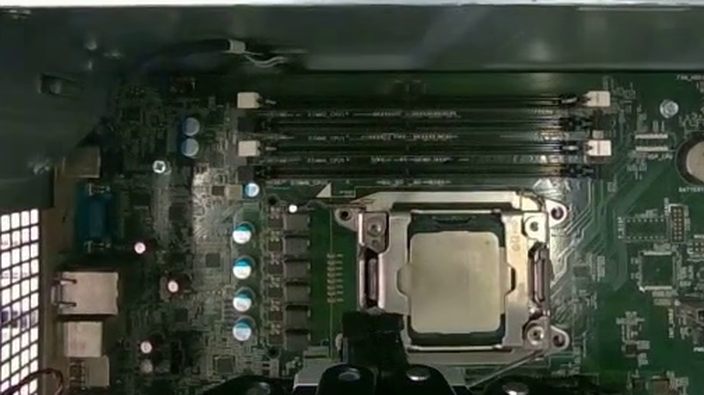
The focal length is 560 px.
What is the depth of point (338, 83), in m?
0.248
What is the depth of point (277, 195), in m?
0.246
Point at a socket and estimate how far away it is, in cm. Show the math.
Location: (455, 334)
Opposite edges: (358, 279), (548, 276)
Size in the image = sqrt((548 - 358)^2 + (279 - 276)^2) = 190 px
Actual size ≈ 8.2 cm
Distance from the camera = focal length * actual size / size in the image = 560 * 8.2 / 190 = 24.2 cm
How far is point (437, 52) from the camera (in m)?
0.213
